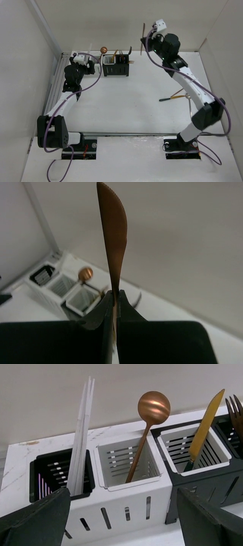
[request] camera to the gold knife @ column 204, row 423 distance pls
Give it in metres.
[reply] 0.326 m
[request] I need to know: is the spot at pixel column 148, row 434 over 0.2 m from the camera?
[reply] yes
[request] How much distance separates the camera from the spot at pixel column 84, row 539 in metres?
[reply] 0.346 m
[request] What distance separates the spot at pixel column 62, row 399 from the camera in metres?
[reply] 0.467 m
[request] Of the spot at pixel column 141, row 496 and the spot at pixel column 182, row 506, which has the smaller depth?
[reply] the spot at pixel column 182, row 506
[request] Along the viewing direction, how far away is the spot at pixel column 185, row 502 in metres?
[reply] 0.124 m
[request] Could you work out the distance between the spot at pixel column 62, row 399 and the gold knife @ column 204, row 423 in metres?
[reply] 0.291 m
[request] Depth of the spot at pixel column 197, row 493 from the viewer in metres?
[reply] 0.304 m
